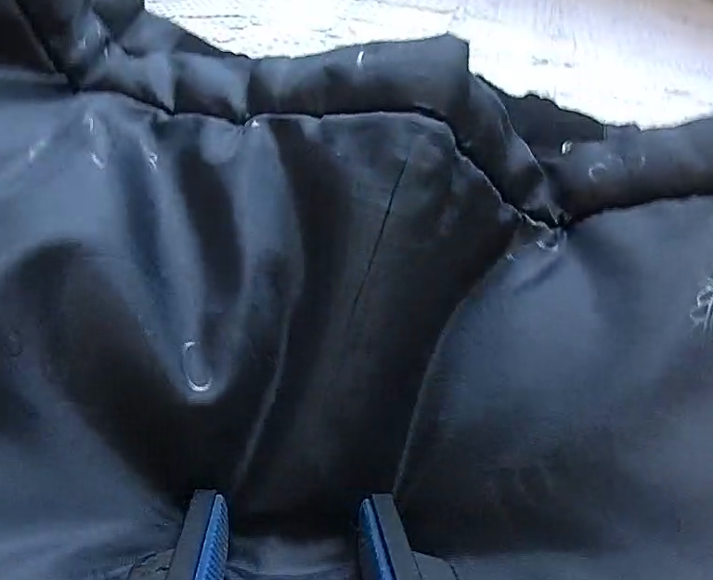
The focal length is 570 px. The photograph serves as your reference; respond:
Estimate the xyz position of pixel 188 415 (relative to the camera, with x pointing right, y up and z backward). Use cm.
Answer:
(-3.3, -2.5, -10.8)

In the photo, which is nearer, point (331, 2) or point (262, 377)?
point (262, 377)

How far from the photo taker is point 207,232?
121 millimetres

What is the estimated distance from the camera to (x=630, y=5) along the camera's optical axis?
0.452 m

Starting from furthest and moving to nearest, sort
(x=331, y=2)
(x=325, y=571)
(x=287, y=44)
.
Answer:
(x=331, y=2), (x=287, y=44), (x=325, y=571)

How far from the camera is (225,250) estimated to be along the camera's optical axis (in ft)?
0.389

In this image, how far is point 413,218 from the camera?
122 millimetres

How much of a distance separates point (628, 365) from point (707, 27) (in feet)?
1.690

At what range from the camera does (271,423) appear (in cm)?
11.4

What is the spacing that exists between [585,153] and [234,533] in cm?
13.4

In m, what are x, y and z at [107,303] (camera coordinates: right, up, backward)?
(-0.048, -0.002, -0.104)

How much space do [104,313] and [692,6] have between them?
2.115 ft

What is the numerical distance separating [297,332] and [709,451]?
0.089 meters

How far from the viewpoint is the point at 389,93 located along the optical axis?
5.19 inches

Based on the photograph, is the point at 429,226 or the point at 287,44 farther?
the point at 287,44

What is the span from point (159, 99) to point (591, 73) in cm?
30.0

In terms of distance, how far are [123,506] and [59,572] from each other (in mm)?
21

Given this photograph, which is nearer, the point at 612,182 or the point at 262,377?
the point at 262,377

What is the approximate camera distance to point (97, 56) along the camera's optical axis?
143 mm

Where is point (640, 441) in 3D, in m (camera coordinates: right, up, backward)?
(0.057, -0.028, -0.101)

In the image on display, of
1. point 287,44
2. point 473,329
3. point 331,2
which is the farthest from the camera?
point 331,2

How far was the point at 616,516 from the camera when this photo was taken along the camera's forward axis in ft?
0.313

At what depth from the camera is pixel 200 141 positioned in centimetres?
13.1
